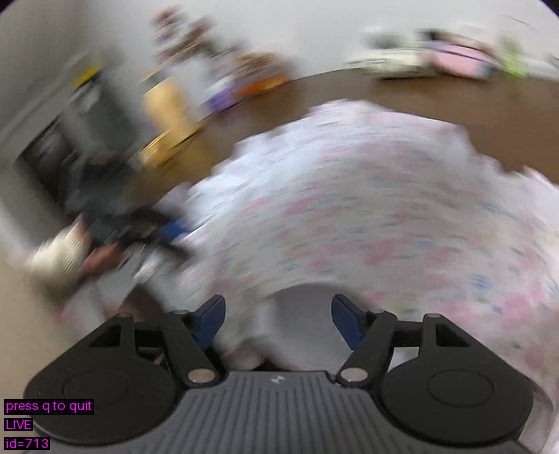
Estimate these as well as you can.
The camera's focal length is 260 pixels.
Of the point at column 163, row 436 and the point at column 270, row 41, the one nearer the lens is the point at column 163, row 436.
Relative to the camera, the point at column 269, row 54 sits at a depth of 78 centimeters.
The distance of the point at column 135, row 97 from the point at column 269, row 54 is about 207 centimeters.
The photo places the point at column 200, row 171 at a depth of 52 centimeters.
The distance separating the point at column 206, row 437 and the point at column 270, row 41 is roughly 114 centimeters.
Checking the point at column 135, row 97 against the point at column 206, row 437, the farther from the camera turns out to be the point at column 135, row 97.
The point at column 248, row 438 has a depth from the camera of 4 centimeters.
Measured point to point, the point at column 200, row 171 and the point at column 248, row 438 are 54 centimeters apart.
